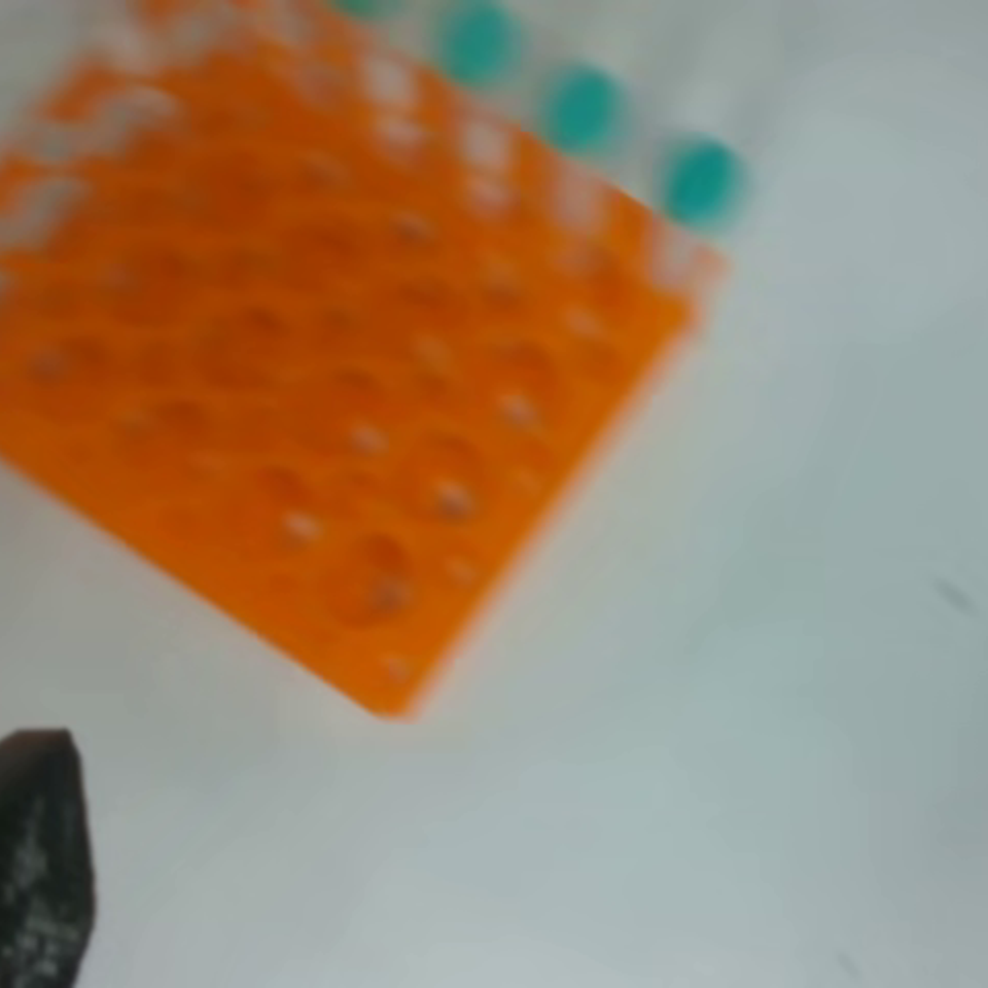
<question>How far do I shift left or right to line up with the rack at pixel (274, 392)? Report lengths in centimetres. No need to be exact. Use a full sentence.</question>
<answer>With respect to the gripper tips, the lateral displacement of the rack at pixel (274, 392) is 7 cm left.</answer>
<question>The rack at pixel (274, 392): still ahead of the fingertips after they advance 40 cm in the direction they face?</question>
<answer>no</answer>
